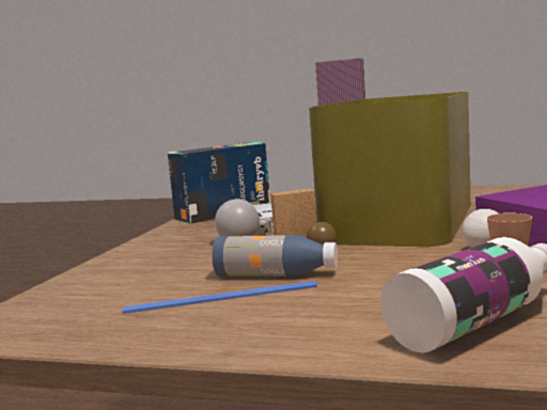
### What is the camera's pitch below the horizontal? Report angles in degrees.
Approx. 10 degrees.

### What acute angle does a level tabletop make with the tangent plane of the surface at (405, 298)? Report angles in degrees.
Approx. 90 degrees.

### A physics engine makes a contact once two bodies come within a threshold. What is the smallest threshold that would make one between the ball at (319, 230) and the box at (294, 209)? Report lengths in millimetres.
Approx. 15 millimeters.

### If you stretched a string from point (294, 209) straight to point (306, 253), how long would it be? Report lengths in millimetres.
Approx. 157 millimeters.

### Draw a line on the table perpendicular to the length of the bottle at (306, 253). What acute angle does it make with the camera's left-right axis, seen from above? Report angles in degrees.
Approx. 75 degrees.

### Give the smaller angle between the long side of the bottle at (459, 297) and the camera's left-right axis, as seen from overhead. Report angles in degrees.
Approx. 38 degrees.

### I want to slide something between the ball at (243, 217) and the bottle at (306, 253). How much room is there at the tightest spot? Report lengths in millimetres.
Approx. 110 millimeters.

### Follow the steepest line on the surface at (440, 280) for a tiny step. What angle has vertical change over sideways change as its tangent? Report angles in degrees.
Approx. 34 degrees.

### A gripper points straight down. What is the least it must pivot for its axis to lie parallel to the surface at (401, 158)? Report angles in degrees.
Approx. 0 degrees.

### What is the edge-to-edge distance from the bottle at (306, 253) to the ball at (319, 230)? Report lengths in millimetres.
Approx. 65 millimeters.

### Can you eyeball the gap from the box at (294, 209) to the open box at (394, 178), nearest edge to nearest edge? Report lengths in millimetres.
Approx. 9 millimeters.

